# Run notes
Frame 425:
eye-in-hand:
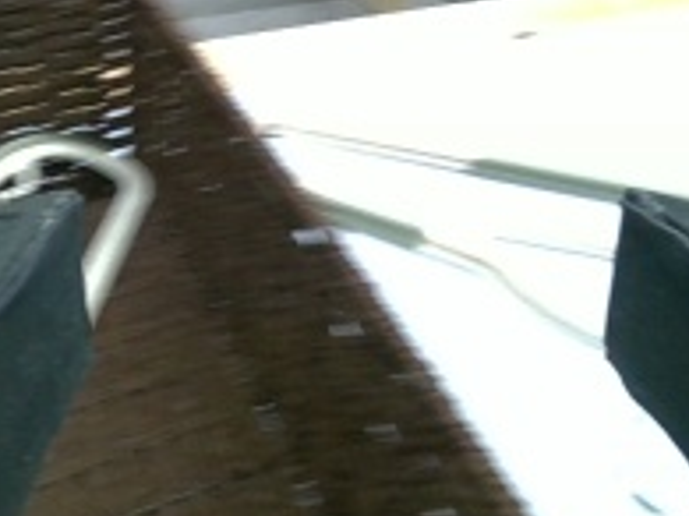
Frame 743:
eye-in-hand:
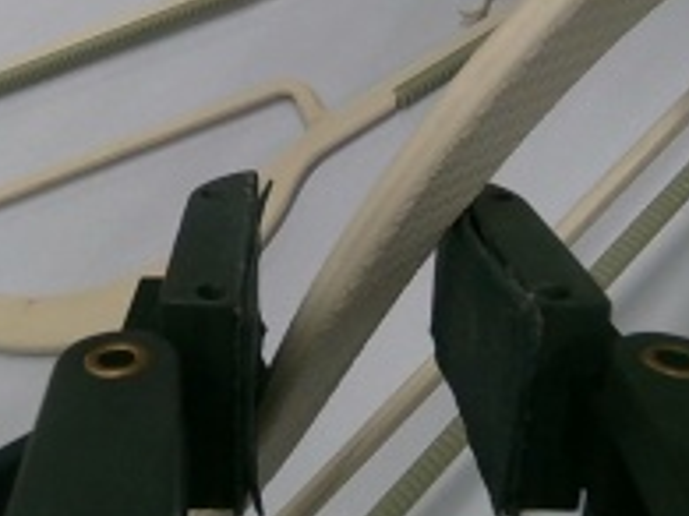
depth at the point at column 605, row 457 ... 7.5 centimetres.
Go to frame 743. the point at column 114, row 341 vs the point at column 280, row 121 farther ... The point at column 280, row 121.
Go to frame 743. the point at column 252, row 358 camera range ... 8.1 centimetres.
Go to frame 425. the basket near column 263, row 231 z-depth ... 26.0 centimetres.
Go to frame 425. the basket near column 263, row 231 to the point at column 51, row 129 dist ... 15.8 centimetres.
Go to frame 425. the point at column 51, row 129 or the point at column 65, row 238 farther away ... The point at column 51, row 129.
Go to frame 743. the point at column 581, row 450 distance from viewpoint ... 8.1 centimetres.
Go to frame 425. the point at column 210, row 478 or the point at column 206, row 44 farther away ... The point at column 206, row 44.
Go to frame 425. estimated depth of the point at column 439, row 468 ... 19.2 centimetres.
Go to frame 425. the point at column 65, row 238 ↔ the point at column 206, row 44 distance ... 49.2 centimetres.
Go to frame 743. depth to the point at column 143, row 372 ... 7.0 centimetres.
